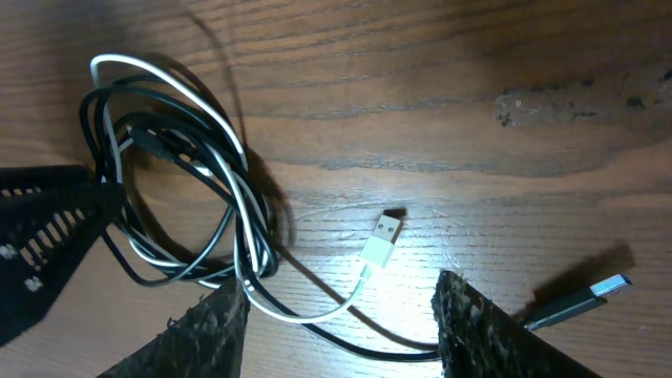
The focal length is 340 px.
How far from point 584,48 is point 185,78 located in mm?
195

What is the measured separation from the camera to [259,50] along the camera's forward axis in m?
0.18

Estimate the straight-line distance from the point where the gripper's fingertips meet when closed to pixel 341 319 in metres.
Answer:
0.12

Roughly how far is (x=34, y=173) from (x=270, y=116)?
0.469 ft

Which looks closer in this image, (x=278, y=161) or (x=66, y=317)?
(x=278, y=161)

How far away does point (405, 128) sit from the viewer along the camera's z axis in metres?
0.16

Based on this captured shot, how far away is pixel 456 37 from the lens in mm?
145

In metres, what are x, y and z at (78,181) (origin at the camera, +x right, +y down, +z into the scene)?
(-0.160, -0.004, 0.212)

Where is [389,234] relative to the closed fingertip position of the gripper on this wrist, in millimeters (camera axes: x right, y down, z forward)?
(29, -11, 80)

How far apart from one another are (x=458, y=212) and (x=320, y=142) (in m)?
0.08

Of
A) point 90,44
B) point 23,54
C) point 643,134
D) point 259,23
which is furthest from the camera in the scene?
point 23,54

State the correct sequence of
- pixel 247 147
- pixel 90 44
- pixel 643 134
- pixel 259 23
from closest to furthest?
1. pixel 643 134
2. pixel 259 23
3. pixel 247 147
4. pixel 90 44

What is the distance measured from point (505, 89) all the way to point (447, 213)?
61 millimetres

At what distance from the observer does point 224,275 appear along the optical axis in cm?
21.8

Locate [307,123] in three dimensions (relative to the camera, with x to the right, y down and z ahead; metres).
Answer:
(-0.013, -0.034, 0.179)

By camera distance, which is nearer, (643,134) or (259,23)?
(643,134)

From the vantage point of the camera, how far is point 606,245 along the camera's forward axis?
145 millimetres

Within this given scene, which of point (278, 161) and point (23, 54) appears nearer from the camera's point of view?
point (278, 161)

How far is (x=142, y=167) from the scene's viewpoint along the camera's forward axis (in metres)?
0.23

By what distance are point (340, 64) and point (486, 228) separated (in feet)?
0.34

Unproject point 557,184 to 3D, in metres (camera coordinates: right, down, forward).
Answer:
(0.097, -0.001, 0.146)

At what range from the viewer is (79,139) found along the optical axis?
0.794ft

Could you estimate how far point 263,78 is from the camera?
0.18 m

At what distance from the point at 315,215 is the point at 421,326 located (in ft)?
0.28

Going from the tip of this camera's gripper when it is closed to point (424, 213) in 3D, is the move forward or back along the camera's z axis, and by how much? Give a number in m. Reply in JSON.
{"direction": "forward", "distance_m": 0.074}

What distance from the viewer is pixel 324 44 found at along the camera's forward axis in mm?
165

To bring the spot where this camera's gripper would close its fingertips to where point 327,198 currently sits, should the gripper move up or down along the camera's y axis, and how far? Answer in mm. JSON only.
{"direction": "up", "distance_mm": 29}
